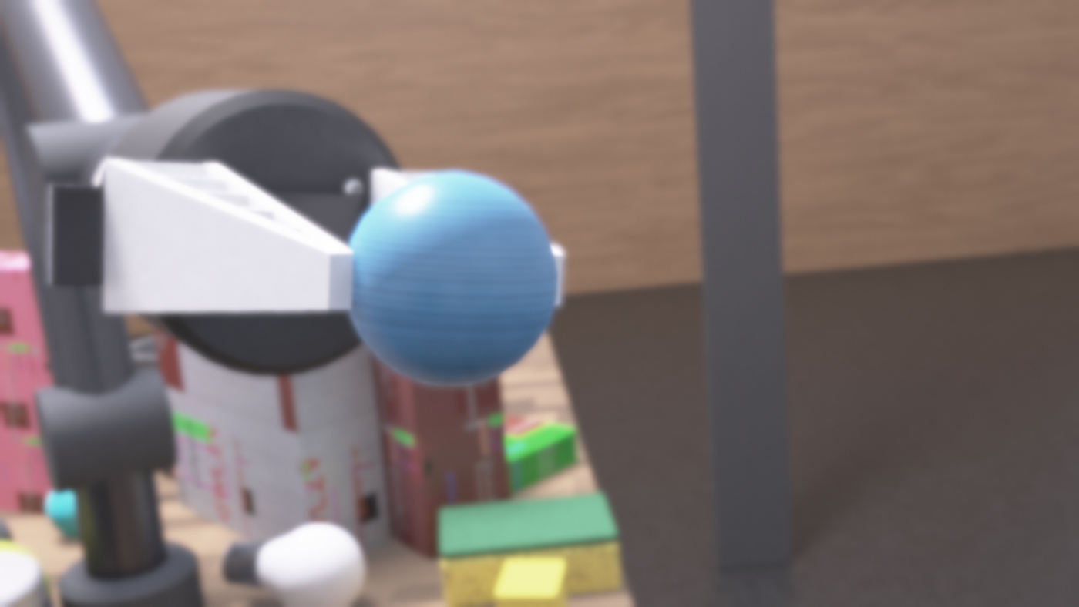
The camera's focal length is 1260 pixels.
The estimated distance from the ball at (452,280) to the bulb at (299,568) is 0.492 m.
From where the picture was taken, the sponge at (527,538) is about 0.696 m away.
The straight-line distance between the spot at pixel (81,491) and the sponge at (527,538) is 0.240 m.
